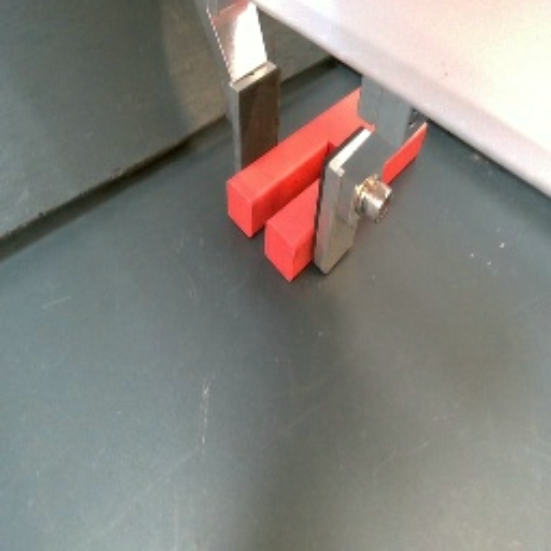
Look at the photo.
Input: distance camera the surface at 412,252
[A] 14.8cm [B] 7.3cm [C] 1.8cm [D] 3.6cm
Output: A
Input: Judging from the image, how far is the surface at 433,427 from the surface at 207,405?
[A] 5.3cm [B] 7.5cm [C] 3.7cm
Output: B
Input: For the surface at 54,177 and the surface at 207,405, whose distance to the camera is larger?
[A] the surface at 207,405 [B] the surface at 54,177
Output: B
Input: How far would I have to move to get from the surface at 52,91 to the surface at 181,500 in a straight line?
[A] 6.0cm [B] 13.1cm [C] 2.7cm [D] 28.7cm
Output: B
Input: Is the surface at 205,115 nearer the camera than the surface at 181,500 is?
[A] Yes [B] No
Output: B
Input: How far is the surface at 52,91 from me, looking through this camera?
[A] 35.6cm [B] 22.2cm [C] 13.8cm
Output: C
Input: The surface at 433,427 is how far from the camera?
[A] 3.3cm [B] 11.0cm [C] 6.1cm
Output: B
